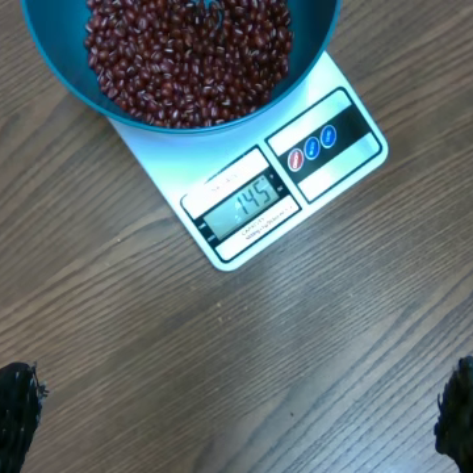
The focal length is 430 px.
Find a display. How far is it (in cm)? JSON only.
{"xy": [243, 205], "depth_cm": 30.2}
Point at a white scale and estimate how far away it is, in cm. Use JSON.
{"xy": [247, 178], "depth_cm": 30.1}
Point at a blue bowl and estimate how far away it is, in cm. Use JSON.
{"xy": [317, 20], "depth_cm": 25.3}
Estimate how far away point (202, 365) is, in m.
0.314
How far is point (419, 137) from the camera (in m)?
0.323
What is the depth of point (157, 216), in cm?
31.8
